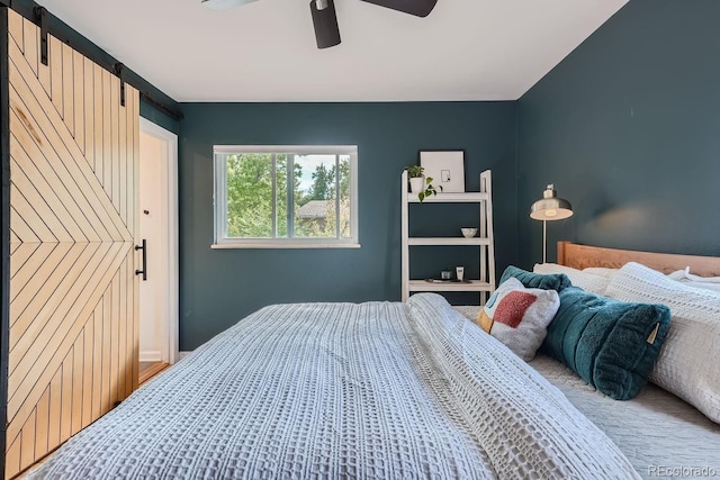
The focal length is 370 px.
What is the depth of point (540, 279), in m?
1.595
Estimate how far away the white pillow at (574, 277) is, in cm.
164.6
